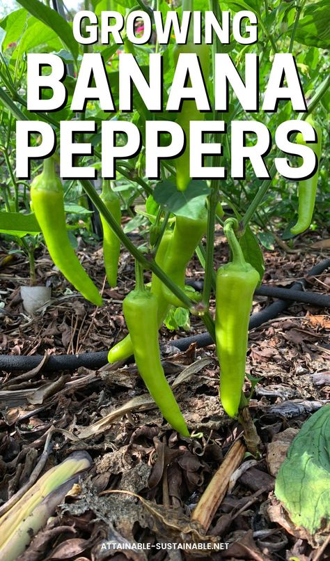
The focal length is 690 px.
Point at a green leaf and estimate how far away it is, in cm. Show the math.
Pixel: (253, 251)
Opposite edges: (245, 230), (260, 283)
Apparent span = sqrt((260 - 245)^2 + (283 - 230)^2) = 55 px
True span ≈ 5.4 cm
Distance = focal length * true span / apparent span = 690 * 5.4 / 55 = 67.7 cm
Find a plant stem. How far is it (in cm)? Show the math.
Pixel: (131, 246)
Opposite edges: (80, 179), (193, 311)
Apparent span = sqrt((193 - 80)^2 + (311 - 179)^2) = 174 px
True span ≈ 14.4 cm
Distance = focal length * true span / apparent span = 690 * 14.4 / 174 = 57.1 cm
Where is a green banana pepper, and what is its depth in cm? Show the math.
Pixel: (233, 320)
Opposite edges: (230, 416), (236, 221)
Apparent span = sqrt((236 - 230)^2 + (416 - 221)^2) = 195 px
True span ≈ 17.1 cm
Distance = focal length * true span / apparent span = 690 * 17.1 / 195 = 60.5 cm
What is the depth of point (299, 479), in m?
0.631
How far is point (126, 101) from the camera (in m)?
0.607
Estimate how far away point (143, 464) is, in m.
0.677
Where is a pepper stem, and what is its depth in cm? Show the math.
Pixel: (233, 241)
Opposite edges: (228, 218), (239, 264)
Apparent span = sqrt((239 - 228)^2 + (264 - 218)^2) = 47 px
True span ≈ 4.0 cm
Distance = focal length * true span / apparent span = 690 * 4.0 / 47 = 58.7 cm
